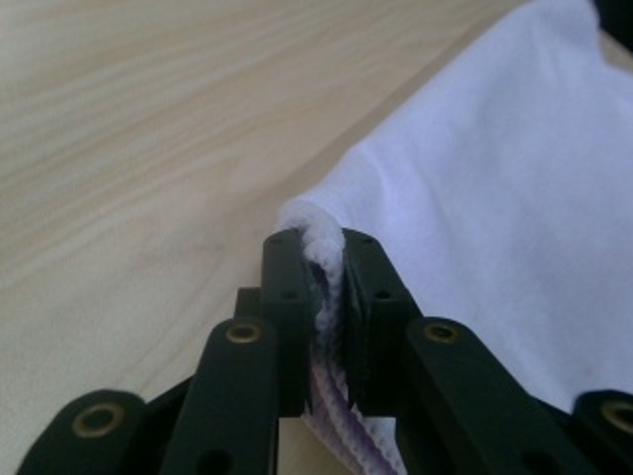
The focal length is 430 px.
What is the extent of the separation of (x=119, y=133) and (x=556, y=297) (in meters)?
0.190

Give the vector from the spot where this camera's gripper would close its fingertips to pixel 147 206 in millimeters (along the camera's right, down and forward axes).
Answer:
(-53, -17, 18)

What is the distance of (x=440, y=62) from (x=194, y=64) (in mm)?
153

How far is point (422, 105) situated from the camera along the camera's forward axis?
21.3cm

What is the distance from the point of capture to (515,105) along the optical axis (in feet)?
0.840

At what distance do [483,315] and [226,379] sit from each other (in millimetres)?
137

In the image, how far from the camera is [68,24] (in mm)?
153

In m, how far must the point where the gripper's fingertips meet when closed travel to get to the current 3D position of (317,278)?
0.020

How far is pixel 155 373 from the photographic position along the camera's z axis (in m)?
0.111

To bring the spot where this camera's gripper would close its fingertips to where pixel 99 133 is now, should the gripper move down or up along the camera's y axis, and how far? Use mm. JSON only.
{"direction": "up", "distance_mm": 42}

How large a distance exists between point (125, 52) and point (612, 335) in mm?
233

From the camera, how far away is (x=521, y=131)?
24.8 cm

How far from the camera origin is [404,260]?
162mm

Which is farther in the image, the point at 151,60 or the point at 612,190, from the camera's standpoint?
the point at 612,190

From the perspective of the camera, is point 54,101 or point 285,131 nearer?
point 54,101

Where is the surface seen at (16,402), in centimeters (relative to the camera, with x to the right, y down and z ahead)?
(-7.1, 3.9, 9.4)

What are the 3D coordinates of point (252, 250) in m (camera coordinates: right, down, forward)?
(-0.022, 0.004, 0.142)

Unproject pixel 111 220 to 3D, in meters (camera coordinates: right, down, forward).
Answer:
(-0.062, -0.005, 0.125)

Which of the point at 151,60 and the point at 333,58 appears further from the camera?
the point at 333,58

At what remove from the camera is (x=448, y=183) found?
0.197 metres

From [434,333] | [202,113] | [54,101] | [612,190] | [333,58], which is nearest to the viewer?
[434,333]

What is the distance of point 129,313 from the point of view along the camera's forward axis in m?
0.115

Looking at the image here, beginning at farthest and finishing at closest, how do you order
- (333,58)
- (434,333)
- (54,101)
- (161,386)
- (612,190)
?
(612,190) > (333,58) > (54,101) > (161,386) > (434,333)

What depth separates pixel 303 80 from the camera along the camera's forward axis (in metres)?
0.196

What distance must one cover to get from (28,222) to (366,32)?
19.9cm

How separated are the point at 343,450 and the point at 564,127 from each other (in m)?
0.248

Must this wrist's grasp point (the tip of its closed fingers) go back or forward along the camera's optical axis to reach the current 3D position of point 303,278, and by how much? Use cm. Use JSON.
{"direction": "back", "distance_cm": 2.8}
